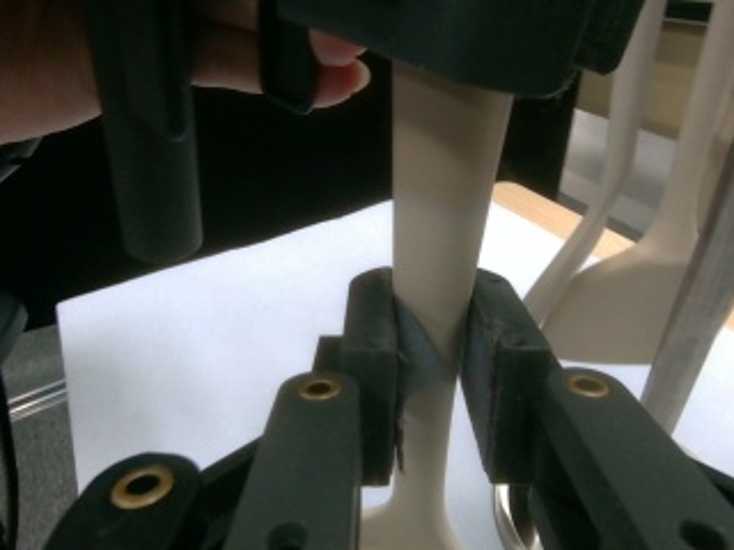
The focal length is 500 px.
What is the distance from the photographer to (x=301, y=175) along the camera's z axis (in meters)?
1.032

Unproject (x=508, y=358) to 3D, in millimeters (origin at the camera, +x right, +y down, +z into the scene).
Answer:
(21, 13, 75)

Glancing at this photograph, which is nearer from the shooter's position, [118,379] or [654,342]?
[654,342]

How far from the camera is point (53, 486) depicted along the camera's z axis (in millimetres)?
1066

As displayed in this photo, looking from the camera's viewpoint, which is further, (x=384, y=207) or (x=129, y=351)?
(x=384, y=207)

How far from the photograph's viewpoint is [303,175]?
103.6 centimetres

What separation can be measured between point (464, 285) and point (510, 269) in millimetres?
440

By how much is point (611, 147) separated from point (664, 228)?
63 millimetres

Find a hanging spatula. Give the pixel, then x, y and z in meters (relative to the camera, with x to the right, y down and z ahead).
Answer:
(652, 276), at (0.135, 0.001, 0.230)

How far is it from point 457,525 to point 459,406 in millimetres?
91

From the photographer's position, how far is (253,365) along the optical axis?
16.52 inches

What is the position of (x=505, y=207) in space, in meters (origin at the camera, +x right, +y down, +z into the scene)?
(0.179, -0.087, 0.637)

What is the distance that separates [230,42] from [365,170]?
0.949 meters

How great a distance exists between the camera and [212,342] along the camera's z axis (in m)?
0.445

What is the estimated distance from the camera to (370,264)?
1.727 ft

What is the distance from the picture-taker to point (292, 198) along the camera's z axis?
1.048 m

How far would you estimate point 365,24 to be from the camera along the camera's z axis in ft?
0.202

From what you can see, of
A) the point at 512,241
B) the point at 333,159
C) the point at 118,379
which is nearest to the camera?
the point at 118,379
